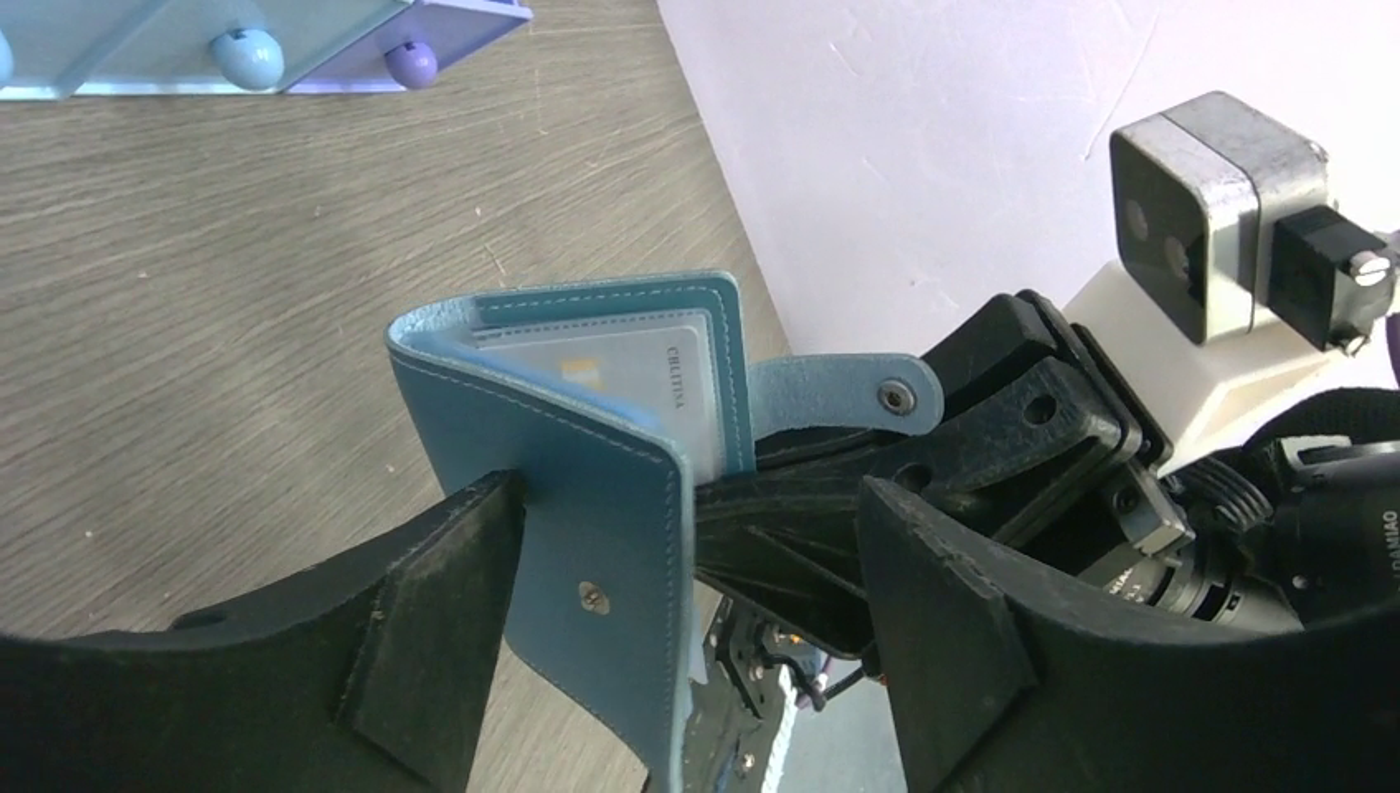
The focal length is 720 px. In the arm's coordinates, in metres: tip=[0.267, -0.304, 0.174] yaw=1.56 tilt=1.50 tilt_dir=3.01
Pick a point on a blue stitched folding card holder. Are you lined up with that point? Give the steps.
Blue stitched folding card holder: at (603, 496)
Where the gripper would land if it went straight down: (247, 599)
Error right in the picture ≈ -0.023 m (as if seen from straight overhead; perspective puts the point's pixel right of the landing spot)
Error up in the picture ≈ -0.010 m (as if seen from straight overhead; perspective puts the point's pixel above the landing spot)
Picture right, in the arm's axes = (cos(yaw), sin(yaw)) = (cos(1.56), sin(1.56)) = (0.011, 1.000)
Picture up, in the arm's axes = (-sin(yaw), cos(yaw)) = (-1.000, 0.011)
Move = error right * picture right + error up * picture up = -0.023 * (0.011, 1.000) + (-0.010) * (-1.000, 0.011) = (0.010, -0.023) m
Goal = tip + move = (0.267, -0.304) + (0.010, -0.023) = (0.277, -0.327) m
Length of the move = sqrt(0.010^2 + (-0.023)^2) = 0.025 m
Lined up (within 0.02 m)? 0.025 >= 0.02, so no
